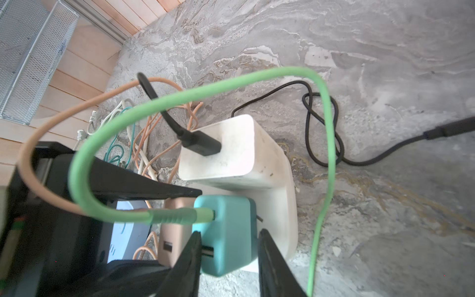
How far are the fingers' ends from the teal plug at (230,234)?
0.2 inches
